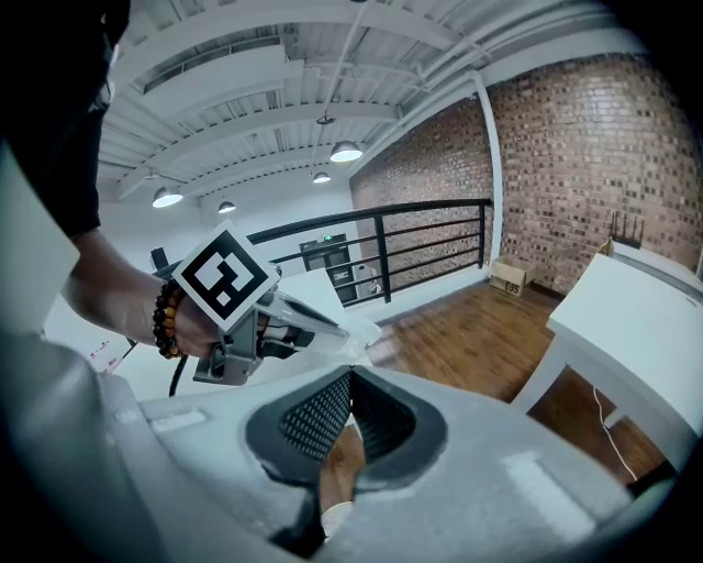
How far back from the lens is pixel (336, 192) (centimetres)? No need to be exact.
552
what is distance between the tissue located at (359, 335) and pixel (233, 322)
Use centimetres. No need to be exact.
16
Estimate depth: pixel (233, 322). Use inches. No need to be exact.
5
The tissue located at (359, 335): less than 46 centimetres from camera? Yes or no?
Yes.
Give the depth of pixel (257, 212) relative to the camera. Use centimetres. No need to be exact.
492
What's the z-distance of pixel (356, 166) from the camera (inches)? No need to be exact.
182
